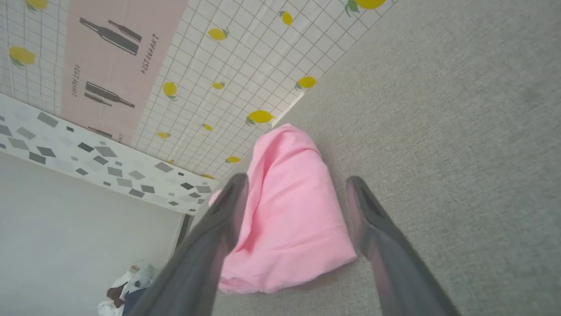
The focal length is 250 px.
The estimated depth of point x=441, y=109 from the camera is 0.6 feet.
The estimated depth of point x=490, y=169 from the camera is 0.4 feet.
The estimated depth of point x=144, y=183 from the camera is 5.1 feet.
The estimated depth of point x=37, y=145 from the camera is 4.3 feet.
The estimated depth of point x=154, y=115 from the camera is 3.7 feet.
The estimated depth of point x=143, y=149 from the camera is 4.3 feet.
